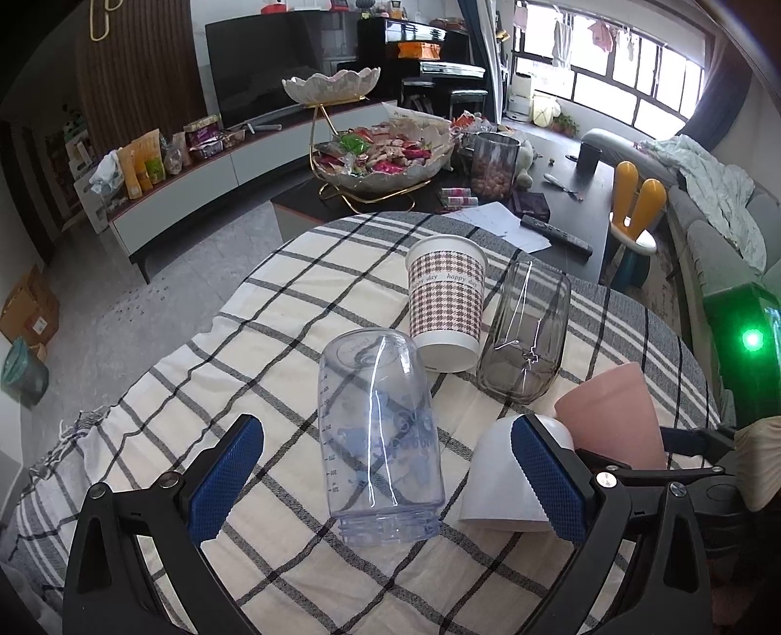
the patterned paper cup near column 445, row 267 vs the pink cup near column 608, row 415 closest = The pink cup
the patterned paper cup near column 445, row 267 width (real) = 55 millimeters
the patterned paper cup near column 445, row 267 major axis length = 108 millimeters
